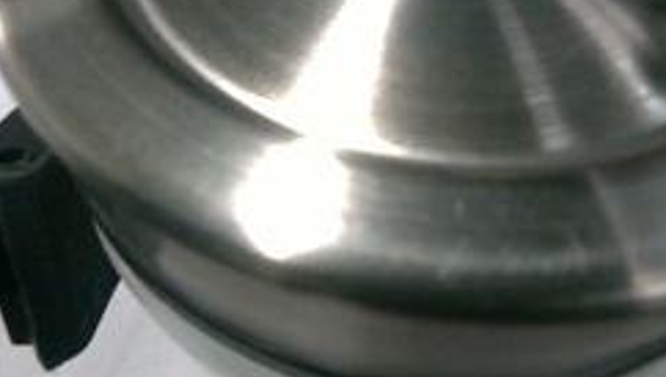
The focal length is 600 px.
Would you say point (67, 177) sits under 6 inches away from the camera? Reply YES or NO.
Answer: YES.
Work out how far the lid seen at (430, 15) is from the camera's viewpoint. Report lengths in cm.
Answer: About 7.1 centimeters.
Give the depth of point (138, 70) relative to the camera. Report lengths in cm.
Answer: About 6.5 centimeters.
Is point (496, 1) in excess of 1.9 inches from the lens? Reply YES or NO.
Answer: YES.
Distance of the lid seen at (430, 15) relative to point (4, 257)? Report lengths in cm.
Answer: About 6.3 centimeters.
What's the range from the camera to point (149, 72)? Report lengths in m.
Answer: About 0.065 meters.
